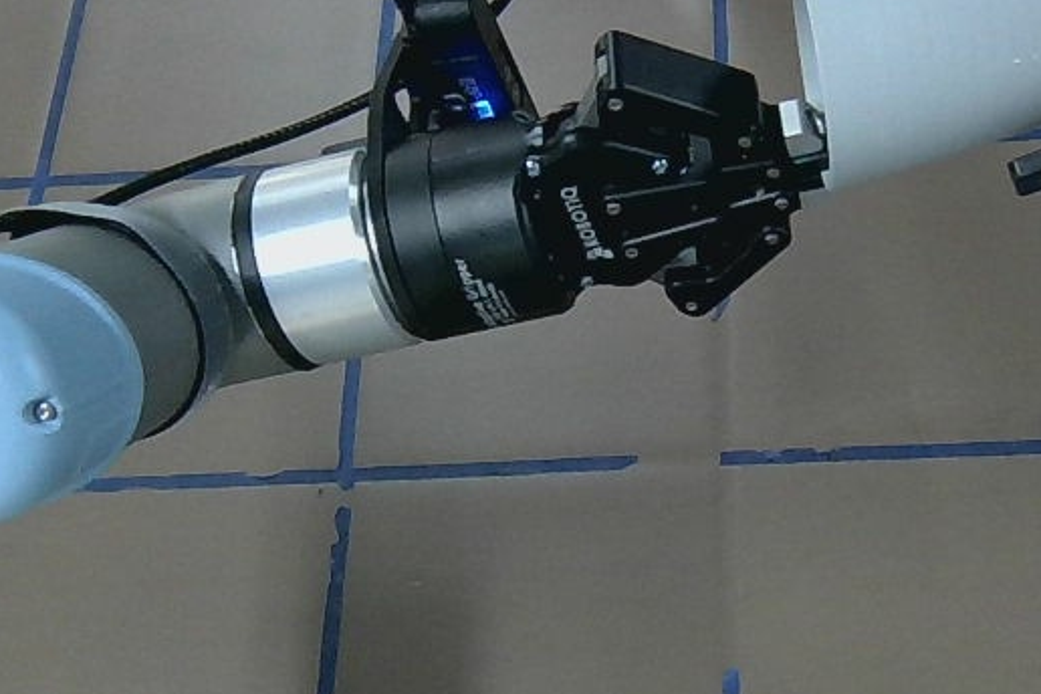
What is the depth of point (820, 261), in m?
0.94
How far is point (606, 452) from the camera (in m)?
0.90
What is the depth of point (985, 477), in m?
0.87
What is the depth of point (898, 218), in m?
0.95
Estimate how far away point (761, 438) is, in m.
0.89
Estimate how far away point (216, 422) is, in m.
0.91
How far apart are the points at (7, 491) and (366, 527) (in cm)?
47.6
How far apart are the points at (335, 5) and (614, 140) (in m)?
0.65
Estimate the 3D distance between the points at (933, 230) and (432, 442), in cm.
36.0
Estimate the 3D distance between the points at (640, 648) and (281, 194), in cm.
40.7
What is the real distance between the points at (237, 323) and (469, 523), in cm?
37.7
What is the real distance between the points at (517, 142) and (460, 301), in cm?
6.0
